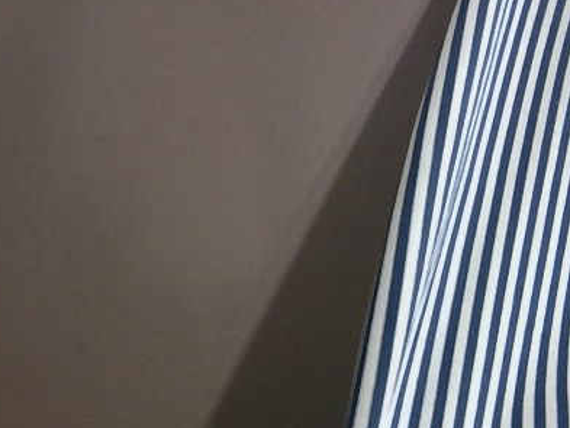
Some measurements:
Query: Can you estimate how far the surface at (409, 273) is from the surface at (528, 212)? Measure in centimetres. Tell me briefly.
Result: The Euclidean distance from the surface at (528, 212) to the surface at (409, 273) measures 5.4 cm.
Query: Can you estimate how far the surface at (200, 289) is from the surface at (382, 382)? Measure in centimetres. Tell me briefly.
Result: The Euclidean distance from the surface at (382, 382) to the surface at (200, 289) measures 6.4 cm.
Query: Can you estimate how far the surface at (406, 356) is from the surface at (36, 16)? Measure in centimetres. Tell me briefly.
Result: The Euclidean distance from the surface at (36, 16) to the surface at (406, 356) measures 16.2 cm.
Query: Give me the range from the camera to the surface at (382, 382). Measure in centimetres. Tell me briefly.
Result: The surface at (382, 382) lies at roughly 19.1 cm from the camera.
